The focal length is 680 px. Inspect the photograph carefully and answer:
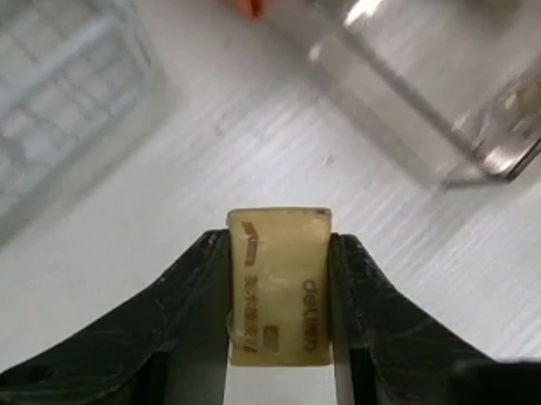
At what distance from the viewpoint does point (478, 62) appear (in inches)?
9.00

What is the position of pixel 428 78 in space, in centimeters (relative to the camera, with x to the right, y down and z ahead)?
(5.4, -4.3, 22.9)

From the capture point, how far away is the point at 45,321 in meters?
0.230

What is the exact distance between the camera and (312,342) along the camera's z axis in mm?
137

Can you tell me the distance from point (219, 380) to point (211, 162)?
0.113 metres

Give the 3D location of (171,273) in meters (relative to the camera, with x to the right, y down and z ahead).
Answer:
(-0.017, 0.012, 0.118)

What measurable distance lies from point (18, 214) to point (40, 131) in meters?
0.029

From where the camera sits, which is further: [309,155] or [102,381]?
[309,155]

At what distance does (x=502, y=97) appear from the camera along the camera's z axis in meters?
0.227

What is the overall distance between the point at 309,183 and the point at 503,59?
3.17 inches

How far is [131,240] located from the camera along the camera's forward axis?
0.230 metres

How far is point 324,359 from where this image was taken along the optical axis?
0.452ft

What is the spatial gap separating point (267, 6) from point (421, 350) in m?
0.161

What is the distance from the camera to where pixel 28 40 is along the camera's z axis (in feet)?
0.762

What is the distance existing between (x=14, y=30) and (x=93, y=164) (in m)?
0.054

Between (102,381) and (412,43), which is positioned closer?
(102,381)

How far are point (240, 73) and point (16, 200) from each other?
0.087 metres

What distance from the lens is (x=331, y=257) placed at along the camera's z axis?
0.431 feet

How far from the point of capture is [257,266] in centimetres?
13.7

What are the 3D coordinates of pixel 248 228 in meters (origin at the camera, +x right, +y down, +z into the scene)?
(-0.004, 0.005, 0.138)
